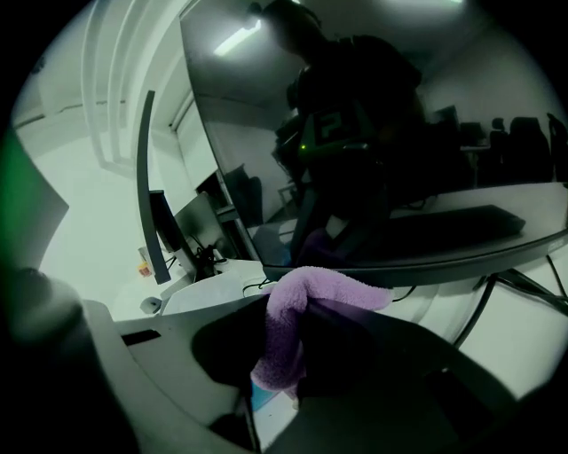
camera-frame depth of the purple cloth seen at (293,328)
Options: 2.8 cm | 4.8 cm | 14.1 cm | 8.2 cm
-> 8.2 cm
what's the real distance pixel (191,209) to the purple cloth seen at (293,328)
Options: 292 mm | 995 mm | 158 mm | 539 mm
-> 539 mm
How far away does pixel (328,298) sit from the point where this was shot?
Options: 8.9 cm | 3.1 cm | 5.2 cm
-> 8.9 cm
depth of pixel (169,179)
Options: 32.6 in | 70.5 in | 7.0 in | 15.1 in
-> 32.6 in
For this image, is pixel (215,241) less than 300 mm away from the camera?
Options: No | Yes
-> No
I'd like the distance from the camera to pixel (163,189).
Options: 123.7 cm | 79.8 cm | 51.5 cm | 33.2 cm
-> 79.8 cm
